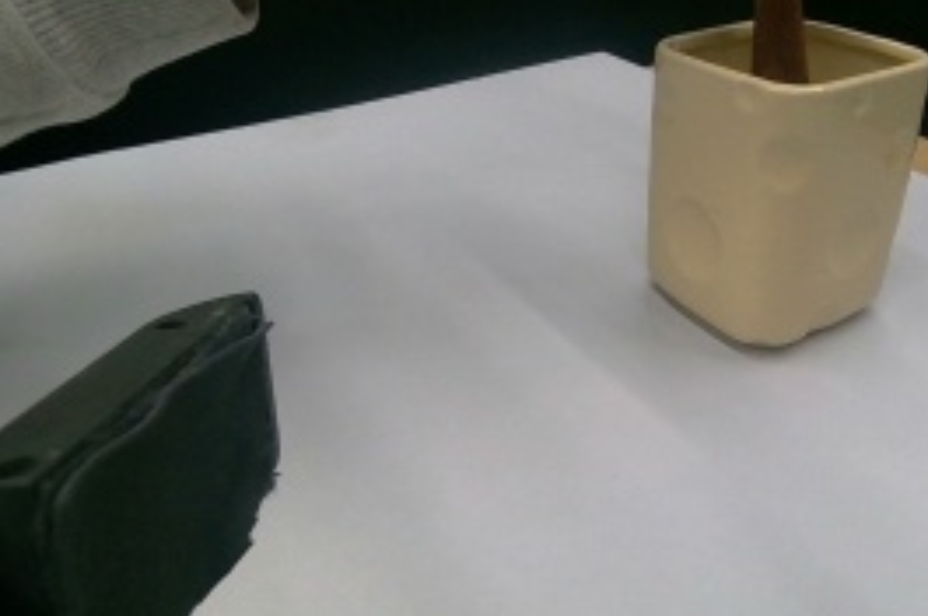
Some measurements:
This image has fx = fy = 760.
Determine whether the cream square cup at (779, 173) is wider than 200 mm. Reply YES or NO.
NO
What's the distance to the cream square cup at (779, 173) from the camera position? Answer in millimeters. No need to be exact. Leave out the unit.
259
